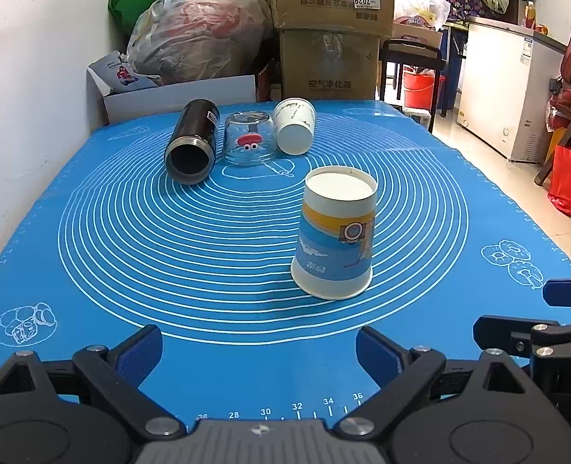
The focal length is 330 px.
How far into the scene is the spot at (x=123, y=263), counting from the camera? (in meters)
Around 0.281 m

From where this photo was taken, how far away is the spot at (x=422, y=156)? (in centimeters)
Around 47.3 cm

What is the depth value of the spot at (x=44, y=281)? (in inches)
Around 10.2 in

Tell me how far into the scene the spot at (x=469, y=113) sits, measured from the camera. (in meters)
Around 1.952 m

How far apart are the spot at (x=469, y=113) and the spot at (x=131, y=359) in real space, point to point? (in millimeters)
Around 2460 mm

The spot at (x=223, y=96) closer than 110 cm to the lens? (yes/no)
Yes

